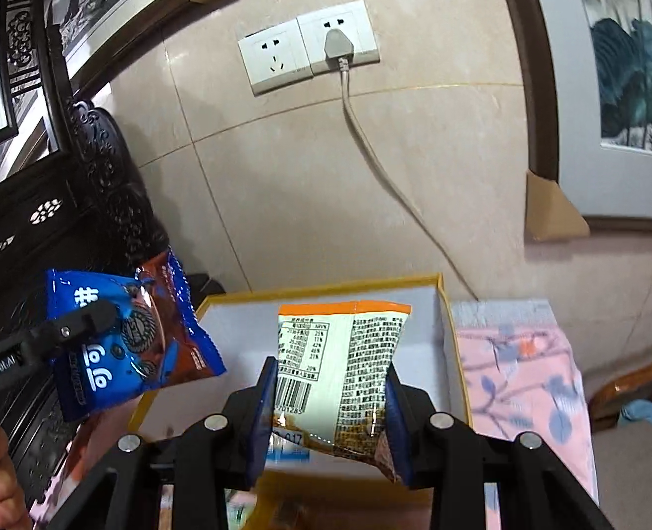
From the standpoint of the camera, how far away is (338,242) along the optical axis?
0.46m

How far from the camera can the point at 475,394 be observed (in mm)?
313

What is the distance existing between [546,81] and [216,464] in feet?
1.35

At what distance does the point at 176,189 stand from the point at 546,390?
2.095ft

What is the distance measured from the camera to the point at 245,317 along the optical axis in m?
0.42

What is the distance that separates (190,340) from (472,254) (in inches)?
15.37

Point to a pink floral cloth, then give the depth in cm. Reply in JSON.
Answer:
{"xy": [522, 374], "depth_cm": 31.1}

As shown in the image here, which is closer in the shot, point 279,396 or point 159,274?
point 279,396

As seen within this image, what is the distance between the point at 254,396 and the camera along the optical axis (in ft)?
0.28

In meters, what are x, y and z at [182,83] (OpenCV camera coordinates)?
(-0.218, -0.281, 0.369)

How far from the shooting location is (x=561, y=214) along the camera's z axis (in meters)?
0.29

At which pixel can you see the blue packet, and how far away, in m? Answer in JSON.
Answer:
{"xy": [135, 344], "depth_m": 0.151}

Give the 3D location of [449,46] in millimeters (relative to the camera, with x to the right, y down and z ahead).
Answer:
(142, -262, 270)

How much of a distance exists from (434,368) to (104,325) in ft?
1.18

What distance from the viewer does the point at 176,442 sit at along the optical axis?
66 millimetres

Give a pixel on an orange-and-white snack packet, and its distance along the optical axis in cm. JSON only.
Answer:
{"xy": [338, 359], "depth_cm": 11.0}

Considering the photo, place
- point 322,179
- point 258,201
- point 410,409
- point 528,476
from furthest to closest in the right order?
1. point 258,201
2. point 322,179
3. point 410,409
4. point 528,476

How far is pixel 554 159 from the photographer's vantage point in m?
0.27

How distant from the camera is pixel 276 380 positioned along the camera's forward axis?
108 mm

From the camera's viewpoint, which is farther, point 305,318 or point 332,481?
point 332,481
